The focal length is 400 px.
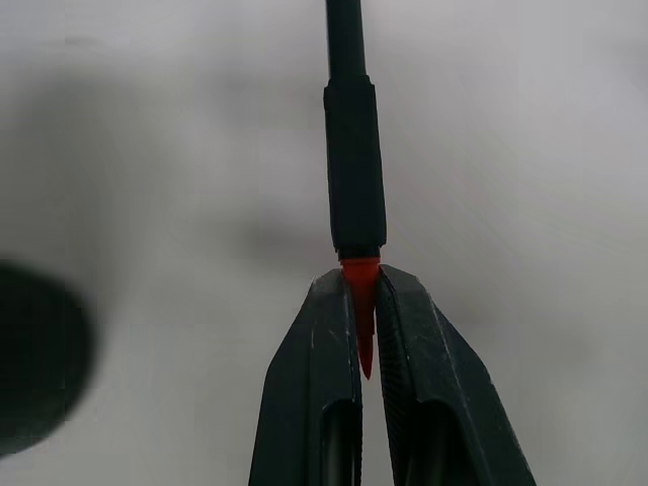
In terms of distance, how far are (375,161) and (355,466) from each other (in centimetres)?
6.1

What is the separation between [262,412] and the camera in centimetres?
6.0

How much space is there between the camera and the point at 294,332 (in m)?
0.07

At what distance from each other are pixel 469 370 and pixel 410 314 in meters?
0.01

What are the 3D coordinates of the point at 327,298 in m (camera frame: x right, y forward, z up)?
(0.001, 0.080, -0.011)

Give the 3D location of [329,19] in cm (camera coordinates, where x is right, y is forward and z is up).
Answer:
(0.1, 9.6, 5.4)

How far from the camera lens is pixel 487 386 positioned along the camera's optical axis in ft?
0.21

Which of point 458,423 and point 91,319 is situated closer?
point 458,423

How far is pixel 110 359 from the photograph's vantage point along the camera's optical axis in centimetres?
14.7

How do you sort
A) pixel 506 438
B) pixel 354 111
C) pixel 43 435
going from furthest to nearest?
pixel 43 435, pixel 354 111, pixel 506 438

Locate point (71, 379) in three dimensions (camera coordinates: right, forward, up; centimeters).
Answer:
(-9.3, 14.6, -5.0)

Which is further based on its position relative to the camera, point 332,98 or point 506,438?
point 332,98

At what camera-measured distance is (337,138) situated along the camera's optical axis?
9.1 cm

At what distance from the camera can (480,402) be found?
0.06 metres

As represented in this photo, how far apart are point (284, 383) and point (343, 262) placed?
35 millimetres

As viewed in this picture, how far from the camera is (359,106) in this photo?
0.09 metres

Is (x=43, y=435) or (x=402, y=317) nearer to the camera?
(x=402, y=317)

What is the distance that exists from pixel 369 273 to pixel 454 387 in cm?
3.5

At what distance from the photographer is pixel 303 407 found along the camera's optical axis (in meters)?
0.06

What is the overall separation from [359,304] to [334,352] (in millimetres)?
26

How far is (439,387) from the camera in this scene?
0.06 m

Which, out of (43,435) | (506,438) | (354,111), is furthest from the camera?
(43,435)
